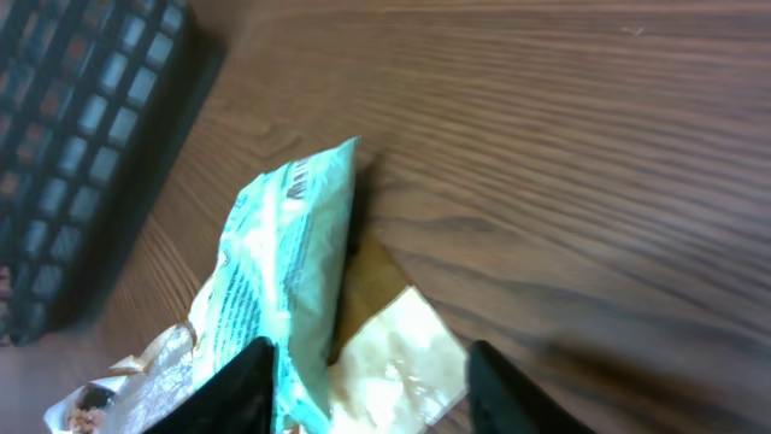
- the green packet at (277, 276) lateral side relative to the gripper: left
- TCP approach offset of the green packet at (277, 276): 2 in
